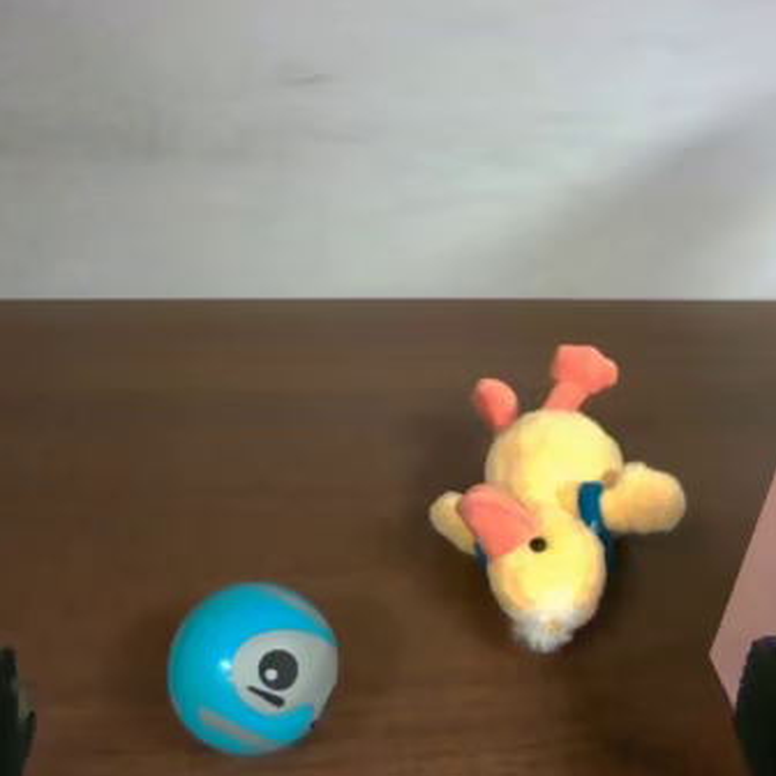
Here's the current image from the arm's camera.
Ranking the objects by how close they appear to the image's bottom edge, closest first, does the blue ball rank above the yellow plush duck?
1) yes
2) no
1

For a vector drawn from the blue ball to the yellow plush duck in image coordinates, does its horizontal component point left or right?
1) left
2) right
2

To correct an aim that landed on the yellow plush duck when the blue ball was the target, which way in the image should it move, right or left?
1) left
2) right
1

